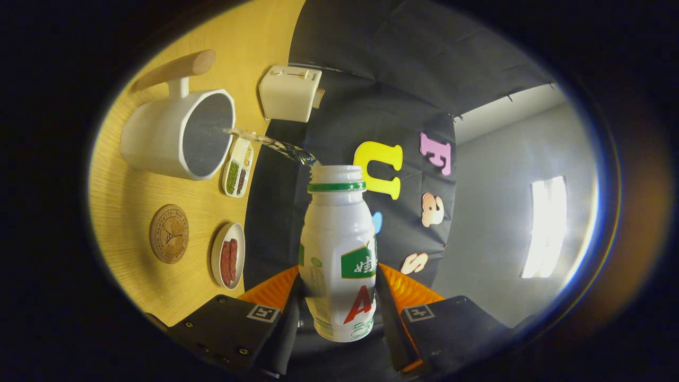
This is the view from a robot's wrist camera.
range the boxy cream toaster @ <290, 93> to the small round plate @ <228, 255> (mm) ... 483
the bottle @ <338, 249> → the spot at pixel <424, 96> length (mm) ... 1484
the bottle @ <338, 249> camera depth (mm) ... 98
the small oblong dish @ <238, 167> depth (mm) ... 363
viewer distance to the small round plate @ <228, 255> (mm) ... 300
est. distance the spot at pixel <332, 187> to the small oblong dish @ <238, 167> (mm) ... 371
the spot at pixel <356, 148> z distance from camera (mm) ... 897
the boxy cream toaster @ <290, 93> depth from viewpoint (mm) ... 367
